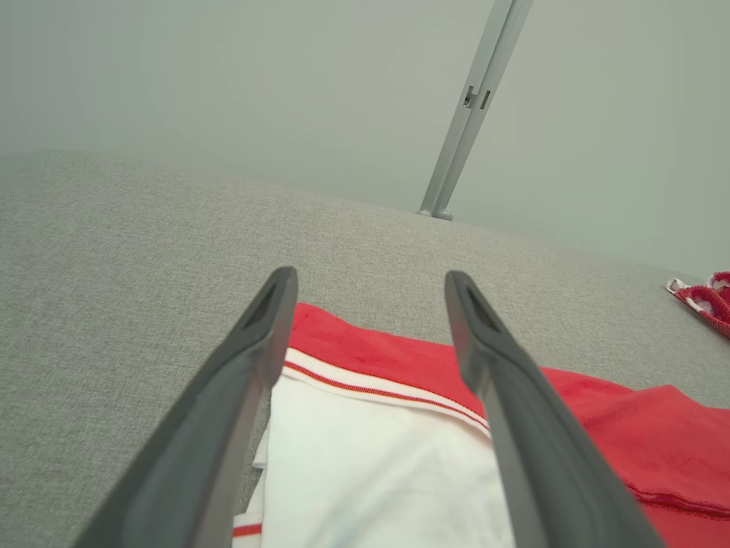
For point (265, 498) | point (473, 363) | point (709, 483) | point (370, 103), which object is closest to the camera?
point (473, 363)

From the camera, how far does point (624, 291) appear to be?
16.80 inches

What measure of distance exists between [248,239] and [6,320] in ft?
0.538

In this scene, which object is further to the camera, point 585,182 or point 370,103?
point 585,182

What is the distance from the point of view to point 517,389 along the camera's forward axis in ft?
0.227

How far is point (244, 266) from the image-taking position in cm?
28.4

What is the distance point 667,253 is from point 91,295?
122.4cm

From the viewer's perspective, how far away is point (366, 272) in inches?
12.55

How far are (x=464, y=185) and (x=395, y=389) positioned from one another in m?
0.664

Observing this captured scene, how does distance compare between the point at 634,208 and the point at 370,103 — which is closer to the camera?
the point at 370,103

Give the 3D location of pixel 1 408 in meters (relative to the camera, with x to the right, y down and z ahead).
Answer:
(-0.172, 0.064, 0.166)

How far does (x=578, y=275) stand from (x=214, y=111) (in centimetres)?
62.9

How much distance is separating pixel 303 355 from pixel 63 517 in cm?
12.5

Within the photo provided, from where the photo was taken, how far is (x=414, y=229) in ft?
1.370

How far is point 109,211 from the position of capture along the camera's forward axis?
0.991 feet

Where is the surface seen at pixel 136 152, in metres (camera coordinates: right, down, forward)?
(-0.425, -0.226, 0.668)

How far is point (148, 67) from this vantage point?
59.3 cm

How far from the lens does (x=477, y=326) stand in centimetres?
8.2

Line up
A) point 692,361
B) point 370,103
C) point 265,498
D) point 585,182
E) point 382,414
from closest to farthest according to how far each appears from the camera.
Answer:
point 265,498
point 382,414
point 692,361
point 370,103
point 585,182

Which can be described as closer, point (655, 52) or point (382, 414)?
point (382, 414)

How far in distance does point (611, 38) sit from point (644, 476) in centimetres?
75.3

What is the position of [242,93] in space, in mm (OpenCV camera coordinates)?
(-213, -316, 632)

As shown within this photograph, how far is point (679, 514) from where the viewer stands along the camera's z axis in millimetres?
204
